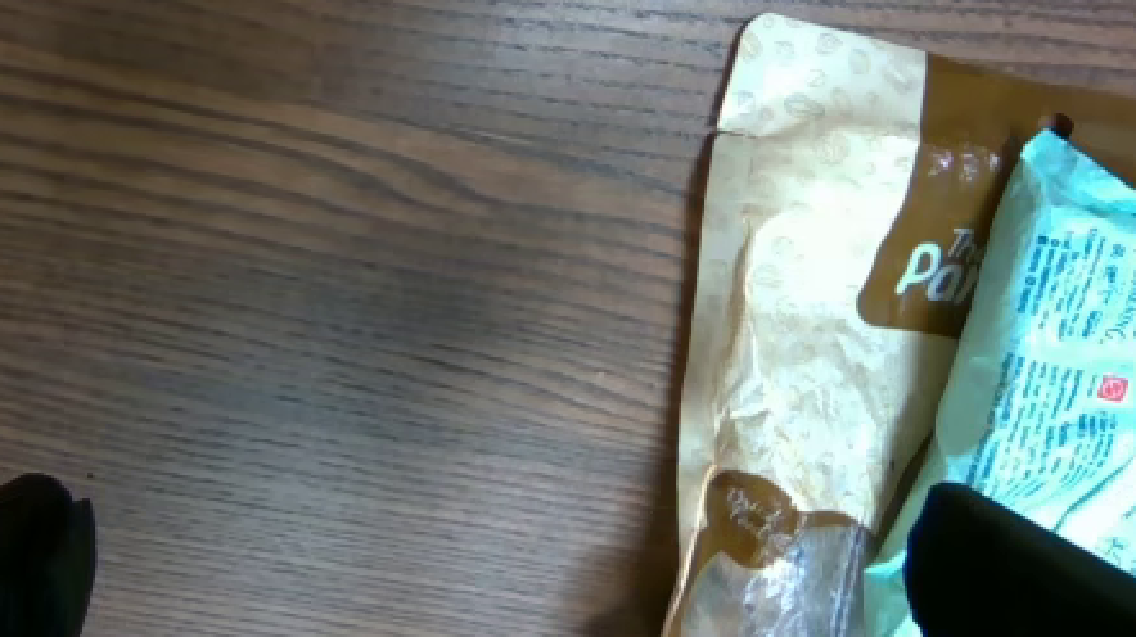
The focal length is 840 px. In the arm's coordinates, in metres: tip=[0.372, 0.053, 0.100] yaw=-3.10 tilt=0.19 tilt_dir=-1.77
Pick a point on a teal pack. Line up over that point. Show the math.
Teal pack: pixel (1119, 409)
Where the gripper would land: (453, 252)
Offset right in the picture: about 0.140 m
Offset up in the picture: about -0.023 m
Picture right, in the arm's axes = (cos(yaw), sin(yaw)) = (cos(-3.10), sin(-3.10)) = (-0.999, -0.042)
Picture up, in the arm's axes = (-sin(yaw), cos(yaw)) = (0.042, -0.999)
Move = offset right * picture right + offset up * picture up = 0.140 * (-0.999, -0.042) + (-0.023) * (0.042, -0.999) = (-0.141, 0.017) m
Target = tip + move = (0.372, 0.053) + (-0.141, 0.017) = (0.231, 0.070) m
Length of the move = sqrt((-0.141)^2 + 0.017^2) = 0.142 m
Lined up to begin with (within 0.02 m)? 0.142 >= 0.02, so no
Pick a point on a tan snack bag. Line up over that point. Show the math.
Tan snack bag: pixel (872, 137)
Where the gripper would land: (453, 252)
Offset right in the picture: about 0.093 m
Offset up in the picture: about 0.030 m
Picture right, in the arm's axes = (cos(yaw), sin(yaw)) = (cos(-3.10), sin(-3.10)) = (-0.999, -0.042)
Picture up, in the arm's axes = (-sin(yaw), cos(yaw)) = (0.042, -0.999)
Move = offset right * picture right + offset up * picture up = 0.093 * (-0.999, -0.042) + 0.030 * (0.042, -0.999) = (-0.092, -0.034) m
Target = tip + move = (0.372, 0.053) + (-0.092, -0.034) = (0.280, 0.019) m
Length of the move = sqrt((-0.092)^2 + (-0.034)^2) = 0.098 m
Lined up to begin with (within 0.02 m)? 0.098 >= 0.02, so no
